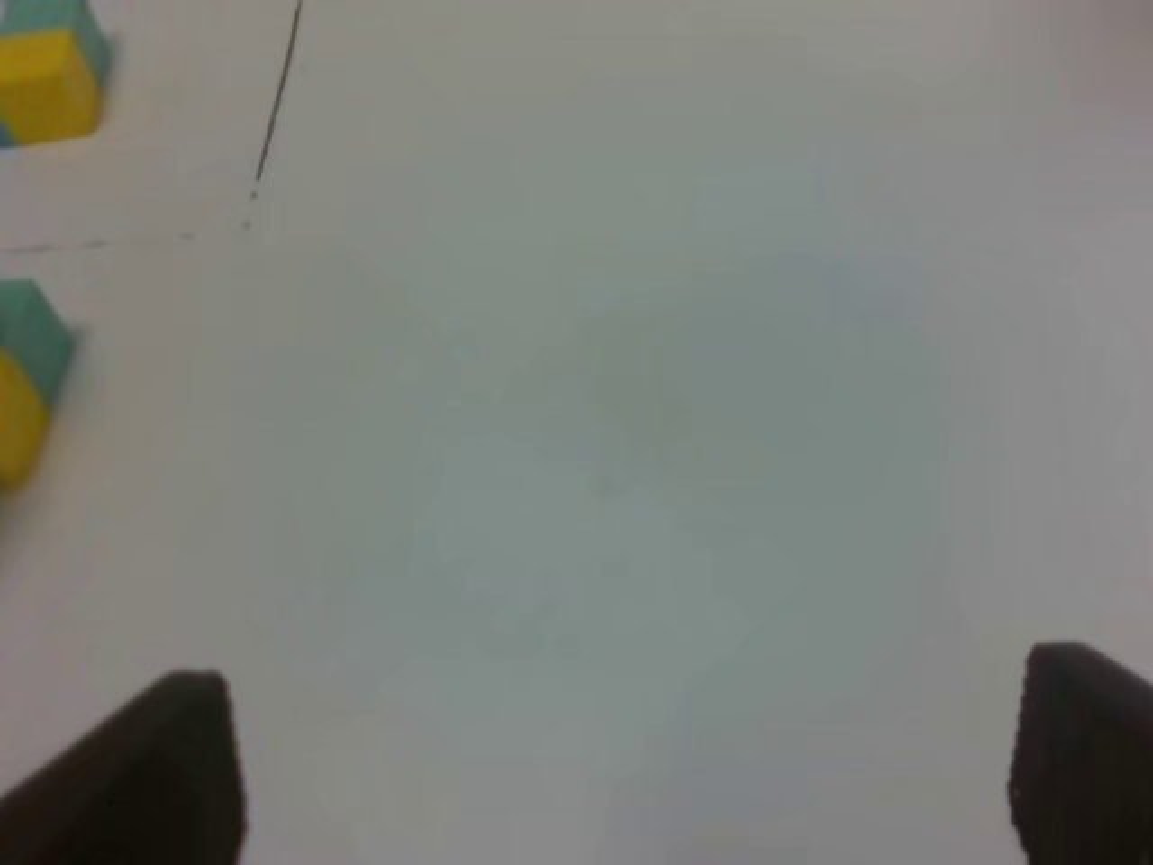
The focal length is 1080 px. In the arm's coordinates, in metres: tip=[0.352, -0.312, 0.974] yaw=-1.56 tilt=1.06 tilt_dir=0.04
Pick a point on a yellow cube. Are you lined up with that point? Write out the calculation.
Yellow cube: pixel (29, 415)
Where the gripper would land if it went straight down: below the image
Error right in the image ~ -0.239 m
Error up in the image ~ 0.236 m
Image right, in the arm's axes = (cos(yaw), sin(yaw)) = (cos(-1.56), sin(-1.56)) = (0.011, -1.000)
Image up, in the arm's axes = (-sin(yaw), cos(yaw)) = (1.000, 0.011)
Move = error right * image right + error up * image up = -0.239 * (0.011, -1.000) + 0.236 * (1.000, 0.011) = (0.233, 0.242) m
Target = tip + move = (0.352, -0.312) + (0.233, 0.242) = (0.585, -0.070) m
Distance to move = sqrt(0.233**2 + 0.242**2) = 0.336 m
Lined up (within 0.02 m)? 0.336 >= 0.02, so no
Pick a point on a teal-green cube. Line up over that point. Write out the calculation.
Teal-green cube: pixel (33, 332)
Where the gripper would land if it went straight down: below the image
Error right in the image ~ -0.241 m
Error up in the image ~ 0.269 m
Image right, in the arm's axes = (cos(yaw), sin(yaw)) = (cos(-1.56), sin(-1.56)) = (0.011, -1.000)
Image up, in the arm's axes = (-sin(yaw), cos(yaw)) = (1.000, 0.011)
Move = error right * image right + error up * image up = -0.241 * (0.011, -1.000) + 0.269 * (1.000, 0.011) = (0.266, 0.244) m
Target = tip + move = (0.352, -0.312) + (0.266, 0.244) = (0.618, -0.068) m
Distance to move = sqrt(0.266**2 + 0.244**2) = 0.361 m
Lined up before moving (within 0.02 m)? 0.361 >= 0.02, so no
